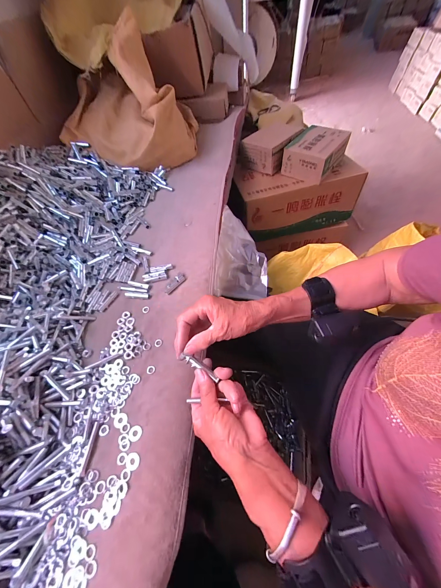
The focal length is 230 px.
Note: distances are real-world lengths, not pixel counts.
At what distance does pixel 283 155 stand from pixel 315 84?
5.720ft

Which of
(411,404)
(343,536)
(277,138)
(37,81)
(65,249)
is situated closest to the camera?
(343,536)

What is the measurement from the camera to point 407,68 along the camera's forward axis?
142.9cm

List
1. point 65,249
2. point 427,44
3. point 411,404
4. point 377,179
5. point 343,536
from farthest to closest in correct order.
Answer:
point 427,44
point 377,179
point 65,249
point 411,404
point 343,536

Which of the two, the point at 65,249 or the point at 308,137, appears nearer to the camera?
the point at 65,249

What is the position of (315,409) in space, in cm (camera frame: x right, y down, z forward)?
(25.7, 31.3, 61.2)

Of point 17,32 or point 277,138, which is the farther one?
point 277,138

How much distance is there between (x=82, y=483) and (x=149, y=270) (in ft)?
1.05

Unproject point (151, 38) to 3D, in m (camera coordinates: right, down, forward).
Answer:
(-0.165, -0.612, 0.540)

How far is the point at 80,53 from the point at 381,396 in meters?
0.91

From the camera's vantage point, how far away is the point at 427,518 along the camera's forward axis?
0.645ft

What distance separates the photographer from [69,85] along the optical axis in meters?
0.58

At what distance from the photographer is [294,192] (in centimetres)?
66.5

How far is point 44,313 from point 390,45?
2883 mm

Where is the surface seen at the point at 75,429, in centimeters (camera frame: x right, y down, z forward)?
(-19.4, 18.1, 30.1)

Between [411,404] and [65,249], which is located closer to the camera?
[411,404]

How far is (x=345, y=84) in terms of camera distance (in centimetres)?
168.5

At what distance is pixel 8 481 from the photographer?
0.26 m

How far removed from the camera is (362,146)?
1291 mm

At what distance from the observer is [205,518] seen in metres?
0.50

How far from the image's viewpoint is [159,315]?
0.39 metres

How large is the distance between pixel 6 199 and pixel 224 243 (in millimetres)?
440

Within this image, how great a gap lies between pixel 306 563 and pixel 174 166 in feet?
2.45
